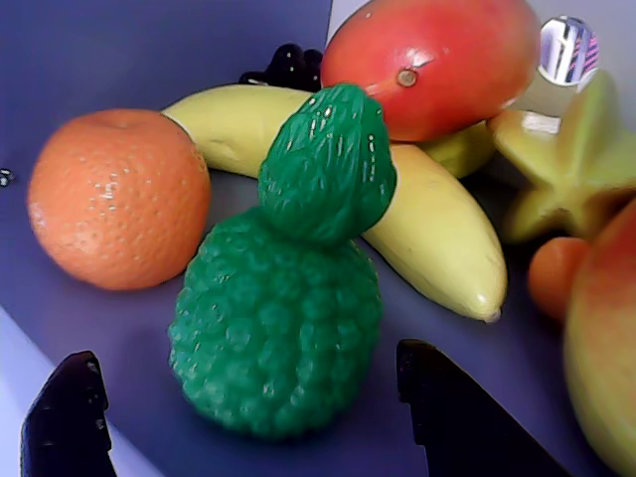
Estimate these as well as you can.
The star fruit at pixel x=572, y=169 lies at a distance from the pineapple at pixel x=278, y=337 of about 4.4 inches.
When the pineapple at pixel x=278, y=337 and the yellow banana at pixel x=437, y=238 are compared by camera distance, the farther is the yellow banana.
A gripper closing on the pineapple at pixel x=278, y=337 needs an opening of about 1.3 inches.
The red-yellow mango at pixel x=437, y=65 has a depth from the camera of 7.1 inches.
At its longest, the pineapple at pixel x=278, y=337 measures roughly 2.7 inches.
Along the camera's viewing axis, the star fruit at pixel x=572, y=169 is 7.3 inches out.
